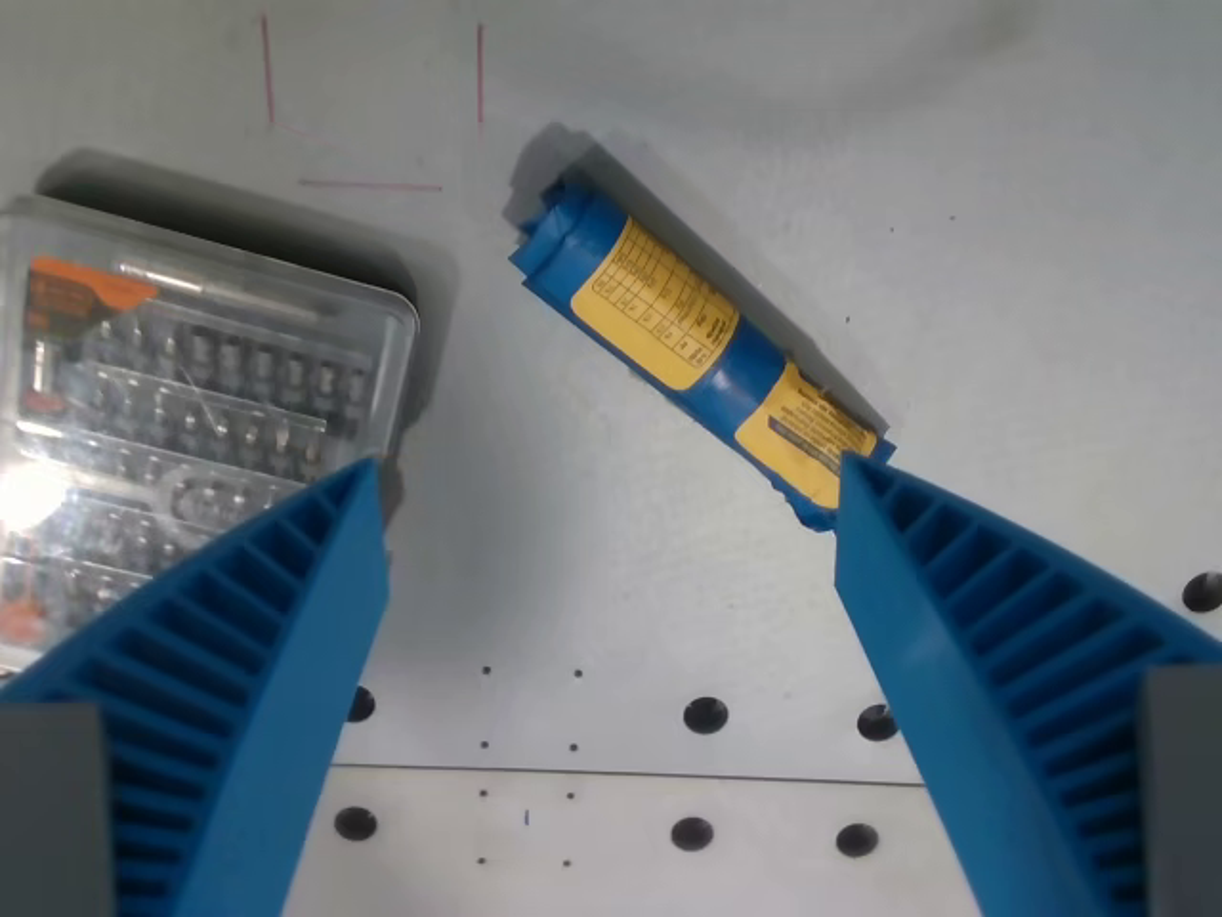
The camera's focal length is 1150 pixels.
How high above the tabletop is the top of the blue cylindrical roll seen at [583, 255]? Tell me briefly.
Its top is 2.9cm up.

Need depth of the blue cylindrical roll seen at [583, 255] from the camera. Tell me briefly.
35.5cm or so.

